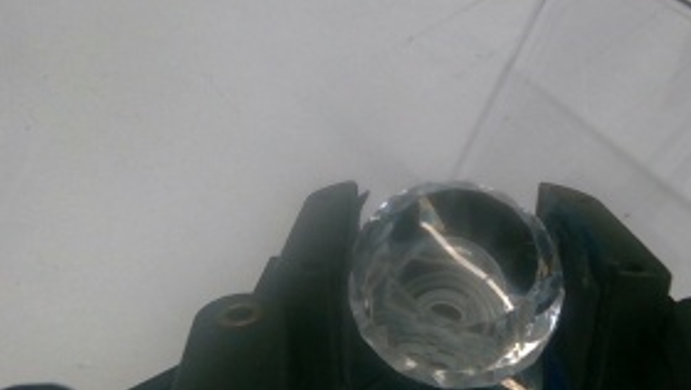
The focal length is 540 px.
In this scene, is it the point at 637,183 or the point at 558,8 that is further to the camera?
the point at 558,8

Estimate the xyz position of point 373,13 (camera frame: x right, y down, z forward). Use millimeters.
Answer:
(14, -85, 254)

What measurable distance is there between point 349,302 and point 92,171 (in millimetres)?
158

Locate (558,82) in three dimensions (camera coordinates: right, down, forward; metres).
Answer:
(0.092, -0.049, 0.224)

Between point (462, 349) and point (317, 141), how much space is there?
0.143m

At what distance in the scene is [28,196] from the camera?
204 millimetres

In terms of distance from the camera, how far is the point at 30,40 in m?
0.251

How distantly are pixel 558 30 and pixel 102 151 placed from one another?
202mm

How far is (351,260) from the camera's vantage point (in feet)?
0.284

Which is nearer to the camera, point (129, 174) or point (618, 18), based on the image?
point (129, 174)

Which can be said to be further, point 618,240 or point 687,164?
point 687,164

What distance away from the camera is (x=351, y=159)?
0.206m

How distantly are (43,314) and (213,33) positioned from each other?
13.7 centimetres

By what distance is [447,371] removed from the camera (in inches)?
3.07

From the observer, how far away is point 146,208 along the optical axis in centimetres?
19.9

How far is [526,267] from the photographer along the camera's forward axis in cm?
8.2

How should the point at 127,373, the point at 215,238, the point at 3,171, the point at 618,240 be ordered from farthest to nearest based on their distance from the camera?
1. the point at 3,171
2. the point at 215,238
3. the point at 127,373
4. the point at 618,240

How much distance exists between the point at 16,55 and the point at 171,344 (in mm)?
156

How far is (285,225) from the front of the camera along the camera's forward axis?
0.191 m

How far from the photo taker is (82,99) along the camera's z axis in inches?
9.05

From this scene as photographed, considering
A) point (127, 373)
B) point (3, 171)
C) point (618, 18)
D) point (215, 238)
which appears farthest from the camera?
point (618, 18)

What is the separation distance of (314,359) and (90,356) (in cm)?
11.9

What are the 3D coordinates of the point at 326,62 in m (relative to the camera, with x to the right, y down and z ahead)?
(-0.007, -0.057, 0.237)
